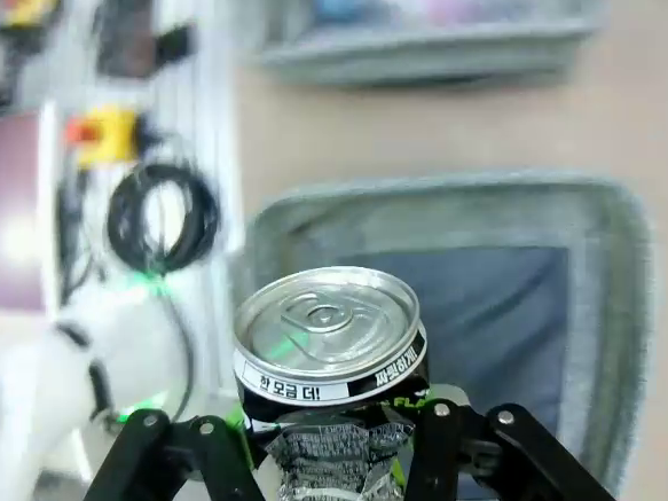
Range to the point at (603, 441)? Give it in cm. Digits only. 21.5
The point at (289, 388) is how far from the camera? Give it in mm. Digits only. 106
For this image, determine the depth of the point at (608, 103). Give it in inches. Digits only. 9.3
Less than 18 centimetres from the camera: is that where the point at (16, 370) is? No.
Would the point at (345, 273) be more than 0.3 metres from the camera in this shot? No.
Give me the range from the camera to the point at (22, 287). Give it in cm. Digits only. 49.2
